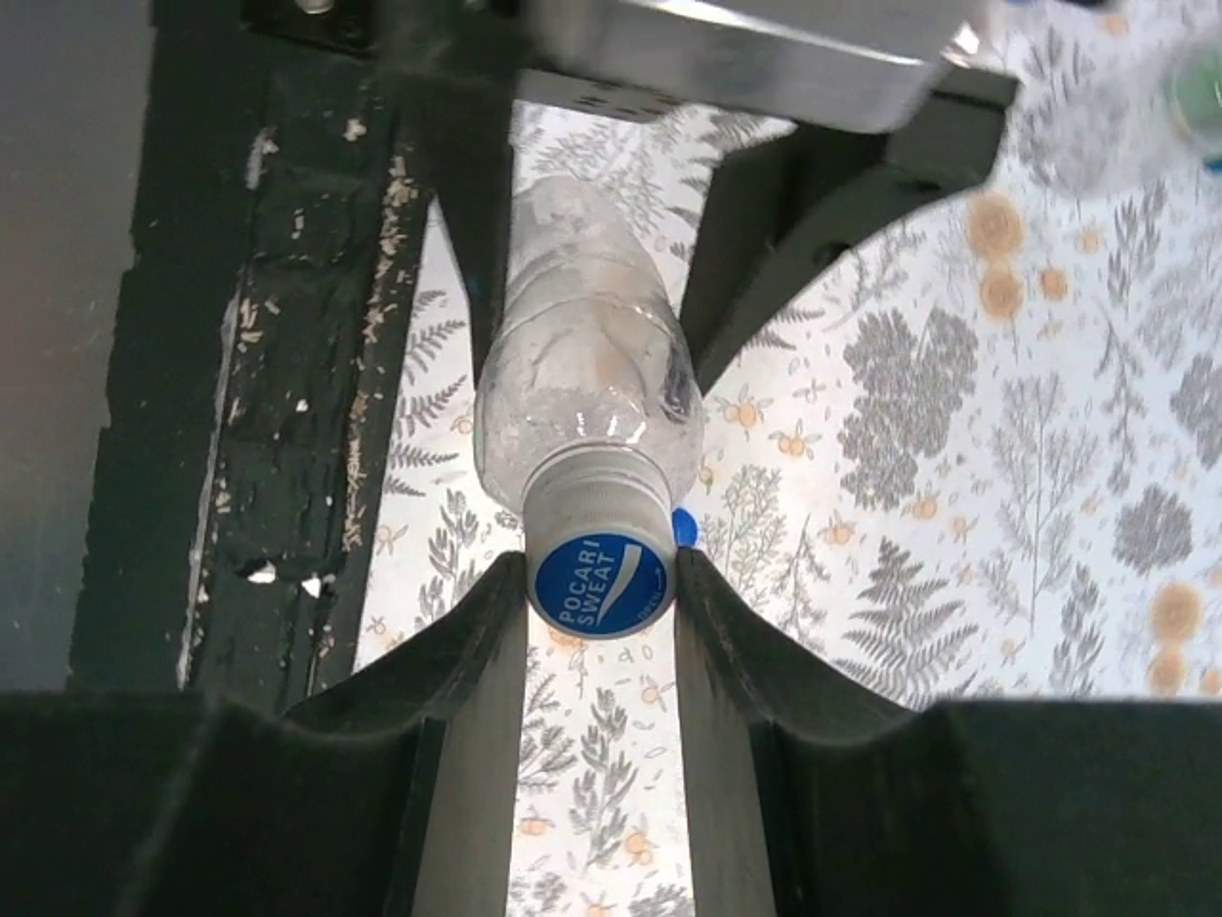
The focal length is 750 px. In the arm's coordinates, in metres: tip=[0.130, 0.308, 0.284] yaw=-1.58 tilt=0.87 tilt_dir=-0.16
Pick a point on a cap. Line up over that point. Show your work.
Cap: pixel (596, 514)
Where the gripper would land: (525, 491)
Offset right in the image ~ -0.003 m
Offset up in the image ~ 0.010 m (measured parallel to the ground, though from here the point appears below the landing spot)
Image right, in the arm's axes = (cos(yaw), sin(yaw)) = (cos(-1.58), sin(-1.58)) = (-0.009, -1.000)
Image up, in the arm's axes = (-sin(yaw), cos(yaw)) = (1.000, -0.009)
Move = offset right * image right + offset up * image up = -0.003 * (-0.009, -1.000) + 0.010 * (1.000, -0.009) = (0.010, 0.003) m
Goal = tip + move = (0.130, 0.308) + (0.010, 0.003) = (0.140, 0.311) m
Length of the move = sqrt(0.010**2 + 0.003**2) = 0.010 m
Lined up before moving (within 0.02 m)? 0.010 < 0.02, so yes
